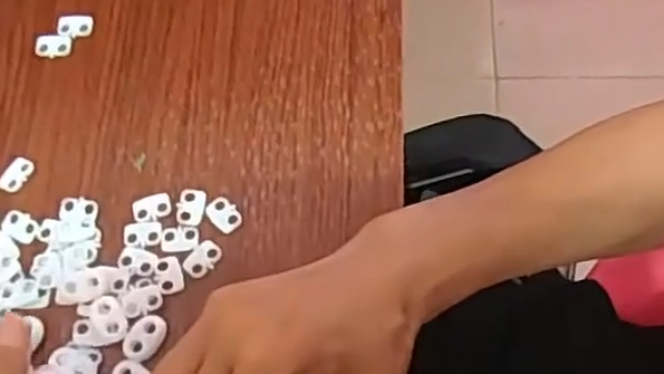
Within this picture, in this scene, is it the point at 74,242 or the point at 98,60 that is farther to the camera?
the point at 98,60

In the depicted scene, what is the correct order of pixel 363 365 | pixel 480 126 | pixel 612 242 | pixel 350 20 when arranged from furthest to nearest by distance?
pixel 480 126
pixel 350 20
pixel 612 242
pixel 363 365

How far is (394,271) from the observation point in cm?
33.0

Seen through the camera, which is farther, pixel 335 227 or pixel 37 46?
pixel 37 46

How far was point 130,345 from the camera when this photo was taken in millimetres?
369

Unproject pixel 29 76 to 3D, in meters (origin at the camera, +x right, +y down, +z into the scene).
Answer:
(-0.162, -0.059, 0.438)

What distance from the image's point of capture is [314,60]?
1.405 feet

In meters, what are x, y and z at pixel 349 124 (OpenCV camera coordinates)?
(0.010, -0.033, 0.409)

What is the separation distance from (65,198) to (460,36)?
0.727m

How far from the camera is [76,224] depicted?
397mm

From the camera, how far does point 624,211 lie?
14.50 inches

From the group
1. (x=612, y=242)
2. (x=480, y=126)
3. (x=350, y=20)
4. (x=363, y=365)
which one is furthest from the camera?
(x=480, y=126)

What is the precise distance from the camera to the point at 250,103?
41.9 cm

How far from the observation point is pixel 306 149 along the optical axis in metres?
0.405

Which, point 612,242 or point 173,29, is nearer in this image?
point 612,242

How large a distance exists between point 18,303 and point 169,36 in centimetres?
16.1

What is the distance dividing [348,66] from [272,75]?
0.136 feet

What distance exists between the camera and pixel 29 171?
41.4 centimetres

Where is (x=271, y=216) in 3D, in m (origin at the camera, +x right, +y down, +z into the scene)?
(-0.029, 0.015, 0.392)

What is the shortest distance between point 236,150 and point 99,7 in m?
0.120

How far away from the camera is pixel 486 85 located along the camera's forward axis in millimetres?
995

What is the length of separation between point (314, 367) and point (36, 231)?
0.598 feet

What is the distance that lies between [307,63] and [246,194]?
8.3 centimetres
